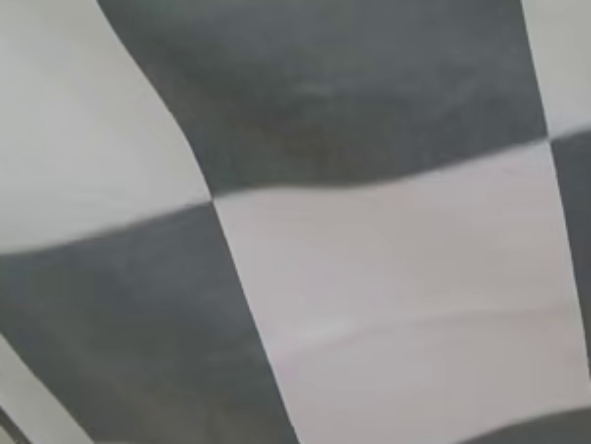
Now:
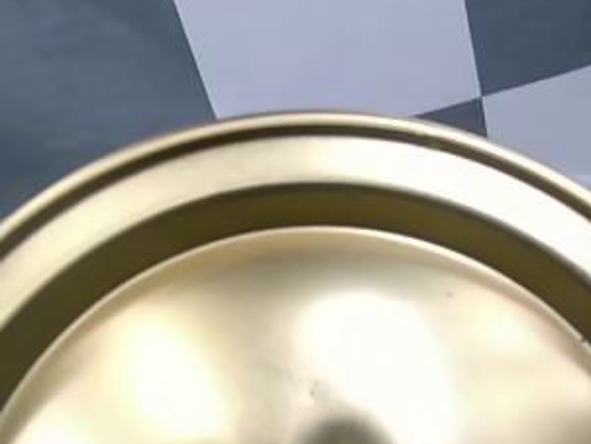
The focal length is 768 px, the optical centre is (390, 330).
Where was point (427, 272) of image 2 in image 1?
out of view
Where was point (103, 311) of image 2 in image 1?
out of view
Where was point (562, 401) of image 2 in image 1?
out of view
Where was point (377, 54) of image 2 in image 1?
out of view
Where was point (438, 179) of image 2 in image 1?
out of view
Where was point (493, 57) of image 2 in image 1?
out of view
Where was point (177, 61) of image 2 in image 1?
out of view
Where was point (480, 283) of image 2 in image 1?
out of view
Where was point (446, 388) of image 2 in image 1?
out of view
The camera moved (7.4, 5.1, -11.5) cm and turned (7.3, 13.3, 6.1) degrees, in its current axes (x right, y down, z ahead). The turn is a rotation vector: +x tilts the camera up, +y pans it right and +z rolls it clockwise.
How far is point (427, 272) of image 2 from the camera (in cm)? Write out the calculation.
Match in image 1: out of view, so can't triangulate
Depth: about 15.5 cm
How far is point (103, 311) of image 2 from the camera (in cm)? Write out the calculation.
Match in image 1: out of view, so can't triangulate
Depth: about 15.4 cm
